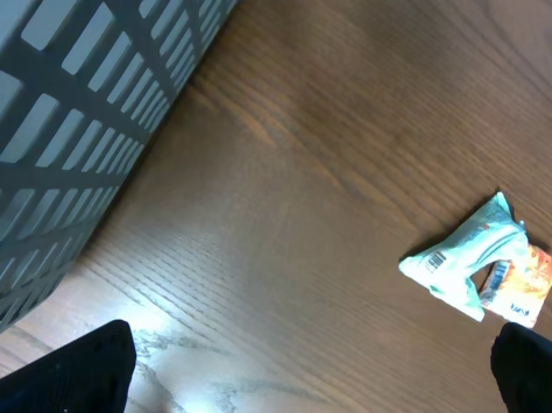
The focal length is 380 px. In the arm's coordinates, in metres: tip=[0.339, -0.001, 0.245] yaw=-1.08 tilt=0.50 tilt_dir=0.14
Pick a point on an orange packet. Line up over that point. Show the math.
Orange packet: pixel (516, 286)
Where the gripper would land: (257, 248)
Offset right in the picture ≈ 0.242 m
Offset up in the picture ≈ -0.033 m
Picture right, in the arm's axes = (cos(yaw), sin(yaw)) = (cos(-1.08), sin(-1.08)) = (0.471, -0.882)
Picture up, in the arm's axes = (-sin(yaw), cos(yaw)) = (0.882, 0.471)
Move = offset right × picture right + offset up × picture up = 0.242 × (0.471, -0.882) + (-0.033) × (0.882, 0.471) = (0.085, -0.229) m
New position = tip + move = (0.339, -0.001) + (0.085, -0.229) = (0.424, -0.230) m
Distance to move = √(0.085² + (-0.229)²) = 0.244 m
Lined up already (within 0.02 m)? 0.244 ≥ 0.02, so no
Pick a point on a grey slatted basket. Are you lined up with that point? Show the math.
Grey slatted basket: pixel (41, 143)
Where the gripper would land: (257, 248)
Offset right in the picture ≈ -0.092 m
Offset up in the picture ≈ 0.058 m
Picture right, in the arm's axes = (cos(yaw), sin(yaw)) = (cos(-1.08), sin(-1.08)) = (0.471, -0.882)
Picture up, in the arm's axes = (-sin(yaw), cos(yaw)) = (0.882, 0.471)
Move = offset right × picture right + offset up × picture up = -0.092 × (0.471, -0.882) + 0.058 × (0.882, 0.471) = (0.008, 0.108) m
New position = tip + move = (0.339, -0.001) + (0.008, 0.108) = (0.347, 0.107) m
Distance to move = √(0.008² + 0.108²) = 0.108 m
Lined up (within 0.02 m)? 0.108 ≥ 0.02, so no
